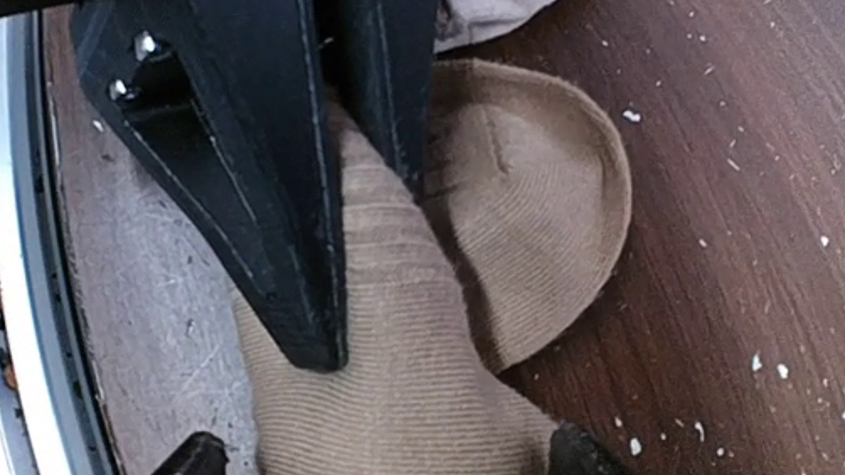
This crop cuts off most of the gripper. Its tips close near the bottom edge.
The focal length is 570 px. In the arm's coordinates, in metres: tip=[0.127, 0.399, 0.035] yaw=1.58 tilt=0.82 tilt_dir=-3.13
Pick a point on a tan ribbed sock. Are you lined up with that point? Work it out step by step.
Tan ribbed sock: pixel (399, 458)
Where the gripper would land if it went straight down: (388, 464)
Offset right in the picture ≈ 0.001 m
Offset up in the picture ≈ 0.003 m
Picture right, in the arm's axes = (cos(yaw), sin(yaw)) = (cos(1.58), sin(1.58)) = (-0.009, 1.000)
Picture up, in the arm's axes = (-sin(yaw), cos(yaw)) = (-1.000, -0.009)
Move = offset right · picture right + offset up · picture up = 0.001 · (-0.009, 1.000) + 0.003 · (-1.000, -0.009) = (-0.003, 0.001) m
Goal = tip + move = (0.127, 0.399) + (-0.003, 0.001) = (0.124, 0.400) m
Distance to move = √((-0.003)² + 0.001²) = 0.003 m
Lined up (within 0.02 m)? 0.003 < 0.02, so yes
